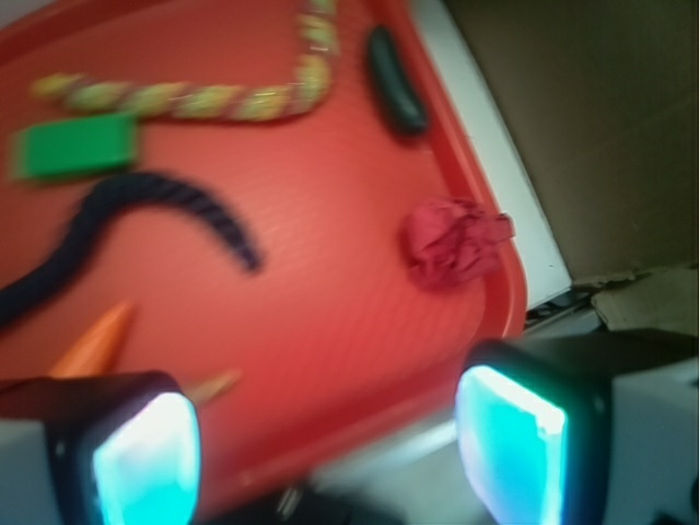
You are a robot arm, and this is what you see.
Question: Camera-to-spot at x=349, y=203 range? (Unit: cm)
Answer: 21.0 cm

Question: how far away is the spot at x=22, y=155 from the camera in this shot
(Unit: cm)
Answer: 18.2 cm

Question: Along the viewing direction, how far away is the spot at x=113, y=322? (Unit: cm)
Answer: 17.6 cm

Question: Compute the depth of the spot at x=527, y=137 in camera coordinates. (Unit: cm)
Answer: 21.8 cm

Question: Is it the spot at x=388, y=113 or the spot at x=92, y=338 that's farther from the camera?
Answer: The spot at x=388, y=113

